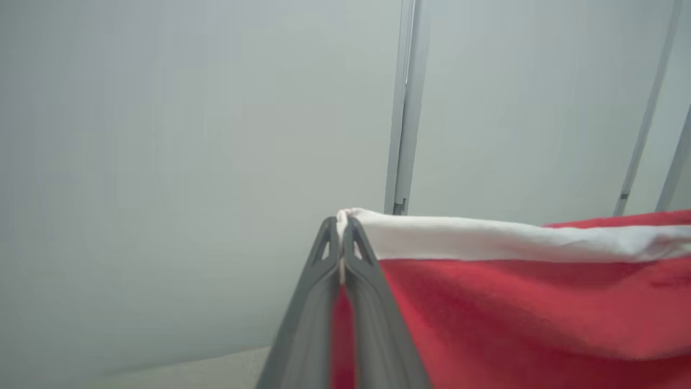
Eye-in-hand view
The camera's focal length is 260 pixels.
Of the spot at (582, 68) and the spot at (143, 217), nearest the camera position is the spot at (143, 217).
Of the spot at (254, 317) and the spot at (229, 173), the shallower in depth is the spot at (229, 173).
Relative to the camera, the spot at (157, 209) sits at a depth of 48.9cm.
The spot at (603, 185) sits 97.3cm from the camera.
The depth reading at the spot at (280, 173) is 55.8cm.
